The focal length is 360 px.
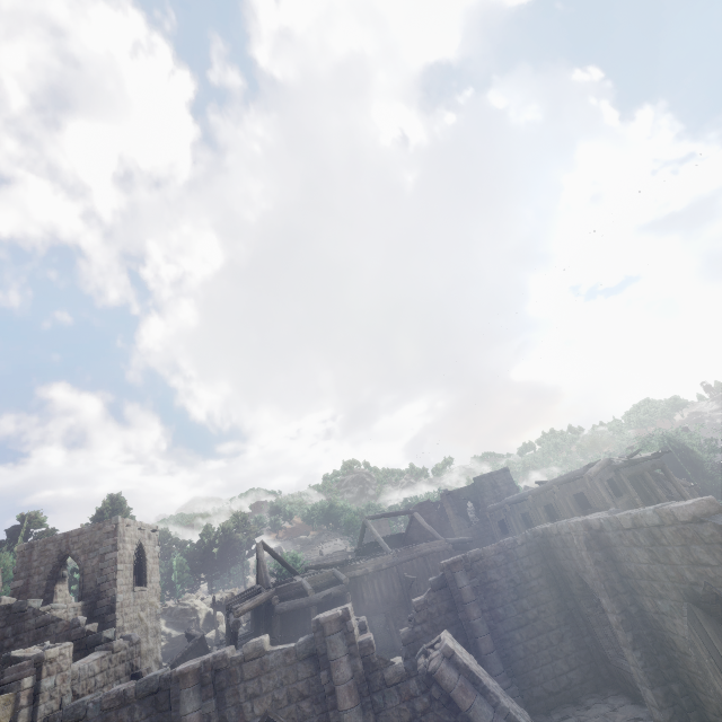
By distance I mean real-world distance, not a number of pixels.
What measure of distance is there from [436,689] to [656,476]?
22712 mm

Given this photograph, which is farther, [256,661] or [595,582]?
[595,582]

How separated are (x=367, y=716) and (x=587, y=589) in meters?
10.2

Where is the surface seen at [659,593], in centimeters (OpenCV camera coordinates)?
(876, 684, 1060)

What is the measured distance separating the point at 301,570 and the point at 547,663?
43.0 meters

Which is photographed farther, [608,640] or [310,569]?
[310,569]

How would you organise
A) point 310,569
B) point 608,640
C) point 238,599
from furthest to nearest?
point 310,569 → point 238,599 → point 608,640

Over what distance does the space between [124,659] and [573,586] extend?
19.6m

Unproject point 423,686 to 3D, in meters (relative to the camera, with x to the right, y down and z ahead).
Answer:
(1.95, 10.13, 11.23)

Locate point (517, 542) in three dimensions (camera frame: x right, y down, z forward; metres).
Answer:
(7.51, 8.71, 17.36)

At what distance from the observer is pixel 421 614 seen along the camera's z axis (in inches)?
637

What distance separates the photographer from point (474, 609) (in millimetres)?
15766

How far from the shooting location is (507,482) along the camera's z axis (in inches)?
1460

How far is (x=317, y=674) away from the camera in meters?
11.5

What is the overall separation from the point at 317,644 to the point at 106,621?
58.7 feet

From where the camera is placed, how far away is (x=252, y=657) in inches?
461

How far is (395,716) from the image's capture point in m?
10.9

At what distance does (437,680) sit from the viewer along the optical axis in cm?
1108

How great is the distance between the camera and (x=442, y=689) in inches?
437

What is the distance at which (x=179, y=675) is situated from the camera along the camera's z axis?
1118cm

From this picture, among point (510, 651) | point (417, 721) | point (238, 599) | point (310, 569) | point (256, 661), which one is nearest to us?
point (417, 721)

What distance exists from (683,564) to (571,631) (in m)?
8.91

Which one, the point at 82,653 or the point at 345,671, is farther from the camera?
the point at 82,653
